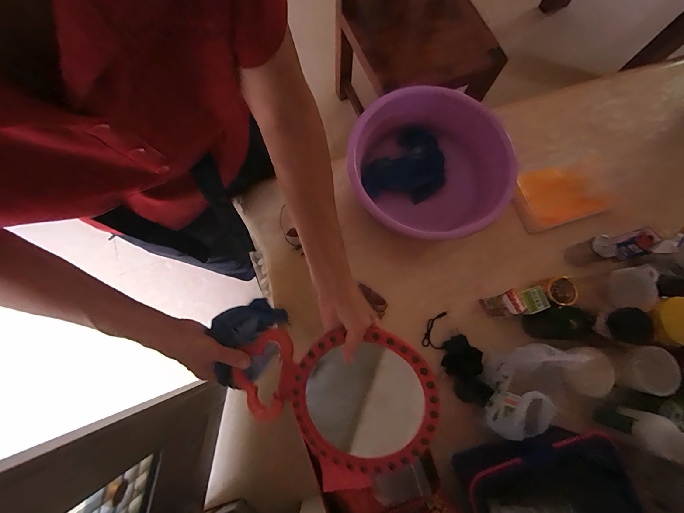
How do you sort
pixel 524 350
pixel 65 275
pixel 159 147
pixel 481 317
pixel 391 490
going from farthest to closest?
pixel 481 317
pixel 524 350
pixel 391 490
pixel 65 275
pixel 159 147

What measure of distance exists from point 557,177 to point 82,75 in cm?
87.7

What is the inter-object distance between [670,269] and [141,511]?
118.3cm

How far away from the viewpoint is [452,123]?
66.5cm

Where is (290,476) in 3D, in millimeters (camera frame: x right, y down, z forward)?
(-178, 767, 1077)

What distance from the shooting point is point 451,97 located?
0.636 m

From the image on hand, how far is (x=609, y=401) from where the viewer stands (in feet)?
2.002

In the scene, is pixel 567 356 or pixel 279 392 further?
pixel 567 356

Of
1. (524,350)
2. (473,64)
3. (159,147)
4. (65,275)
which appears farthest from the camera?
(473,64)

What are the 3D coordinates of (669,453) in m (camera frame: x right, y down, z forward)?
(0.512, 0.308, 0.482)

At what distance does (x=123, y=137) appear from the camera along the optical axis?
0.233m

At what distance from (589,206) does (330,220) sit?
2.146 ft

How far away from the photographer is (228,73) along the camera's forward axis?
0.873 ft

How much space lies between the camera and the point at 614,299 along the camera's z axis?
1.931 feet

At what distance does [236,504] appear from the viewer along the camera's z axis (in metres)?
1.050

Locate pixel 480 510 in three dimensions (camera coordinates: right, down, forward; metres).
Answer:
(0.217, 0.398, 0.483)

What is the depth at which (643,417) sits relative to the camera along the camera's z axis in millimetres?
523

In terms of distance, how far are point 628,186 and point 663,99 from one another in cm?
26.9

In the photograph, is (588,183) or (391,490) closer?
(391,490)

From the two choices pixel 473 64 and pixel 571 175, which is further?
pixel 473 64

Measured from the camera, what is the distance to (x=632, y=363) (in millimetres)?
550

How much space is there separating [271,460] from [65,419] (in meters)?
1.347

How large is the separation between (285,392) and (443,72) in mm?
1173
